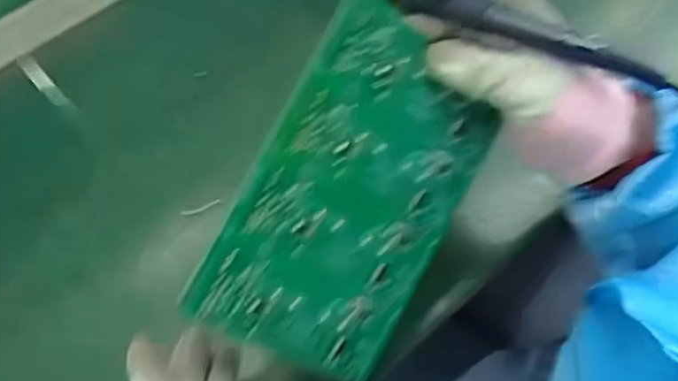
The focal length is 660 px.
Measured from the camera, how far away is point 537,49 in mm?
332

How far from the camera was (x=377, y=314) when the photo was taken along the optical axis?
1.197ft

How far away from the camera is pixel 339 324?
355 mm

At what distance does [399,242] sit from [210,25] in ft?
1.022

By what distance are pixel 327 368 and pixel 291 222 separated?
85 millimetres

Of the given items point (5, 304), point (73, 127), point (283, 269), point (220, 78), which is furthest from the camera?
point (220, 78)

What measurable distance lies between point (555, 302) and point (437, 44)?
0.926 feet

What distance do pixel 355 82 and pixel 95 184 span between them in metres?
0.257

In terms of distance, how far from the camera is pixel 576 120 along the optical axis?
0.335m

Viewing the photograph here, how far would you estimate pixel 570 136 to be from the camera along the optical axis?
0.340 m

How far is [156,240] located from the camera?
484 mm

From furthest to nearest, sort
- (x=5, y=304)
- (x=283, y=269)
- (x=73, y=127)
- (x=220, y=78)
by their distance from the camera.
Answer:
(x=220, y=78) → (x=73, y=127) → (x=5, y=304) → (x=283, y=269)

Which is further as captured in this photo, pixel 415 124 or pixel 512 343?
pixel 512 343

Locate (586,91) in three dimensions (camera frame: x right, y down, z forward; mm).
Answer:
(124, -50, 329)

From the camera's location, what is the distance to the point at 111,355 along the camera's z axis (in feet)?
1.481

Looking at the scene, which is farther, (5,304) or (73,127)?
(73,127)

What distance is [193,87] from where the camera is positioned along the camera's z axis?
1.810 ft

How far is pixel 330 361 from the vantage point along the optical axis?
0.355 m

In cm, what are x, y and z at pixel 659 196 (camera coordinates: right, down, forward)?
(17.3, 0.3, 35.4)

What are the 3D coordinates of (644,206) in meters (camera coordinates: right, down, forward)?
(0.166, 0.009, 0.357)

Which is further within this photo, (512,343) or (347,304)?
(512,343)

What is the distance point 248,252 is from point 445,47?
14.9 cm

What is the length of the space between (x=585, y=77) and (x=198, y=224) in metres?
0.289
